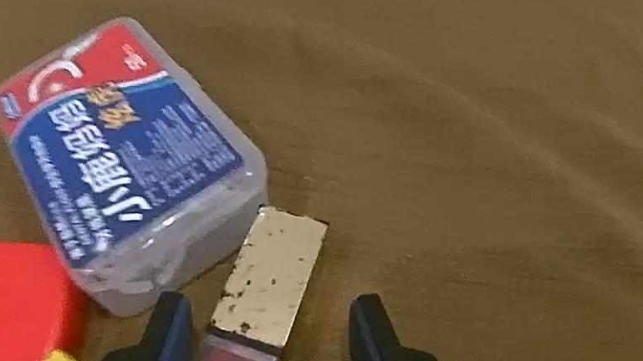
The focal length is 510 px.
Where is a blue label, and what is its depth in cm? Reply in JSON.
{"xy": [107, 159], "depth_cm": 12.9}
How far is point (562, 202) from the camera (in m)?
0.157
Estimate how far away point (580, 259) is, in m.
0.143
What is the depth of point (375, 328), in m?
0.099
